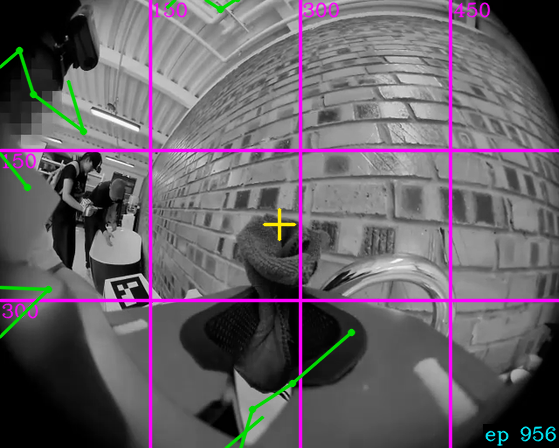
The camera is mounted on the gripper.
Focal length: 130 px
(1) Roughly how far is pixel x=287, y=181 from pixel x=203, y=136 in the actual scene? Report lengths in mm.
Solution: That's roughly 659mm.
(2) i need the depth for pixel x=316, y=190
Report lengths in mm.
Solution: 217mm.
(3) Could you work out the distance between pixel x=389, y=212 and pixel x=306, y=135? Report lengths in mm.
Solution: Approximately 214mm.
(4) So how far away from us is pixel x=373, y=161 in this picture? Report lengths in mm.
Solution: Maybe 172mm.
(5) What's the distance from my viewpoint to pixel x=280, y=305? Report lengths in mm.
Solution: That's 74mm.
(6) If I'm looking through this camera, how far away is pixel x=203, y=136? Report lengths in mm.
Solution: About 584mm.
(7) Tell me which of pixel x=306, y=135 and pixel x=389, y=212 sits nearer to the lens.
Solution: Looks like pixel x=389, y=212.
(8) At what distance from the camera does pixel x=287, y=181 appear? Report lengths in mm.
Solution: Its depth is about 251mm.
